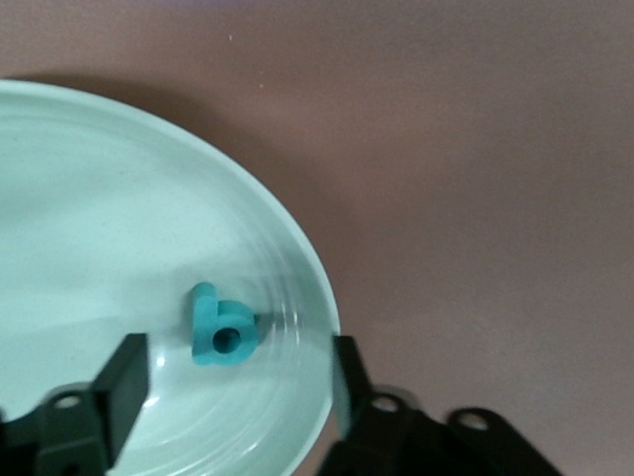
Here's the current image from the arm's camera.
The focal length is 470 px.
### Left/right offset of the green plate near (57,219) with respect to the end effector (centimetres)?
5.9 centimetres left, approximately.

